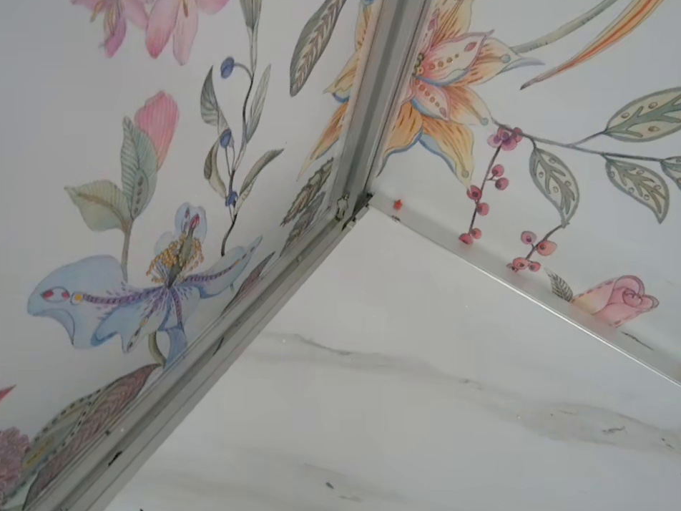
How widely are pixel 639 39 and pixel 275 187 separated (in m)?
0.291

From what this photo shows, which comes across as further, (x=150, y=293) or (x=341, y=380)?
(x=341, y=380)

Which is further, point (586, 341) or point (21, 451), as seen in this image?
point (586, 341)

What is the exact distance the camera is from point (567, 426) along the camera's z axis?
1.347ft

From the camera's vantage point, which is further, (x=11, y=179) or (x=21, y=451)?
(x=21, y=451)

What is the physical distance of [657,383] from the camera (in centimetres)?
46.3

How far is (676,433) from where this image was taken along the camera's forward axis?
433 mm

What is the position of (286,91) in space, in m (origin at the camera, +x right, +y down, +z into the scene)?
(-0.043, -0.113, 0.362)

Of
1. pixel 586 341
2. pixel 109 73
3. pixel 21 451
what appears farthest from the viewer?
pixel 586 341

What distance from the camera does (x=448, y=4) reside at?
443mm

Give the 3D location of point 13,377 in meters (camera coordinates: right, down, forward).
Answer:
(-0.184, 0.064, 0.243)

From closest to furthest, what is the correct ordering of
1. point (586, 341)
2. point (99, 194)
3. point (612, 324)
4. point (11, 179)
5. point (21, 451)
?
point (11, 179), point (99, 194), point (21, 451), point (586, 341), point (612, 324)

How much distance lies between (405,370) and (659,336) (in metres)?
0.267

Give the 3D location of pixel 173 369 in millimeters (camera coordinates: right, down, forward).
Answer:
(-150, 95, 407)

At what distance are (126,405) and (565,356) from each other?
38.2cm

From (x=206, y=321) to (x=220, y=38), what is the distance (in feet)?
0.802

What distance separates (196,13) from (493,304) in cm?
35.8

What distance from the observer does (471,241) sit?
55.3cm

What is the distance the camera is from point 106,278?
0.907 feet

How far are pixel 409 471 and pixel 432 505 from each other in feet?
0.080

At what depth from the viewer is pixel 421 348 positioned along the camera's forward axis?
42.6 cm

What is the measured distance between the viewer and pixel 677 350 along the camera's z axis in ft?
1.666

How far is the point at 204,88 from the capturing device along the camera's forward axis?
275mm
